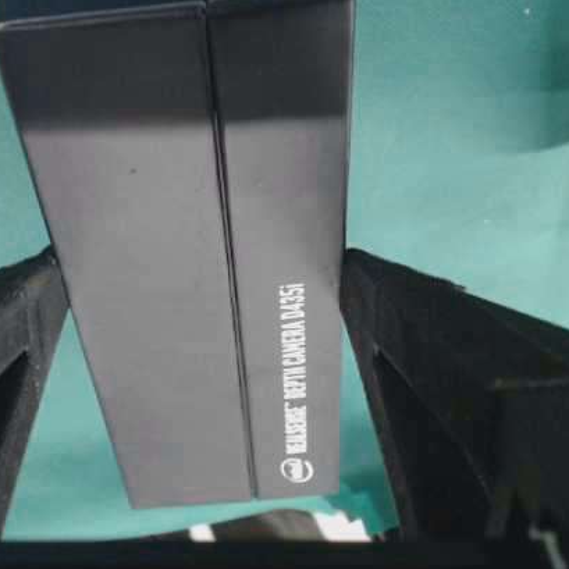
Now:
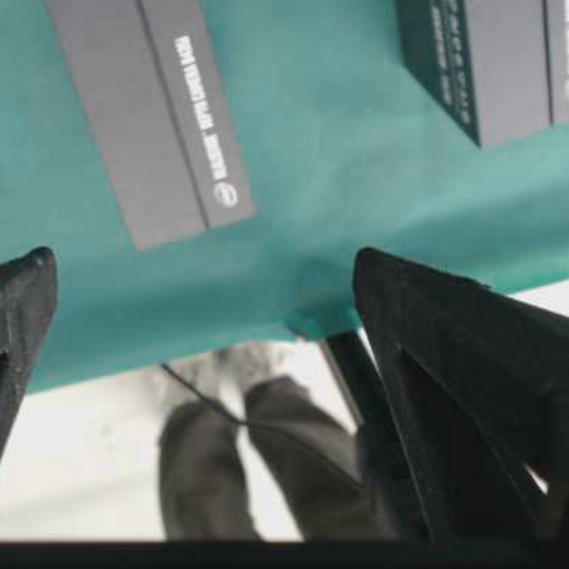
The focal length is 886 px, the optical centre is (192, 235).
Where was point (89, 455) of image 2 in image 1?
hidden
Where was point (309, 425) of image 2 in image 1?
hidden
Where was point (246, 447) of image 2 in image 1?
hidden
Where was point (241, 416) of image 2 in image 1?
hidden
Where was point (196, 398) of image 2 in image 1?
hidden
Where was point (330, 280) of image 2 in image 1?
hidden
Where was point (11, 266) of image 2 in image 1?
on the gripper
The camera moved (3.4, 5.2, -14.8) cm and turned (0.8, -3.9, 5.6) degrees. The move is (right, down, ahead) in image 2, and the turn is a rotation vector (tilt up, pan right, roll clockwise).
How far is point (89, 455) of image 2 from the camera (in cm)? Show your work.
In image 1: hidden, so can't triangulate
Estimated depth ≈ 147.3 cm
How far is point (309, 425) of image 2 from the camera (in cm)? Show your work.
In image 1: hidden, so can't triangulate
Estimated depth ≈ 122.6 cm
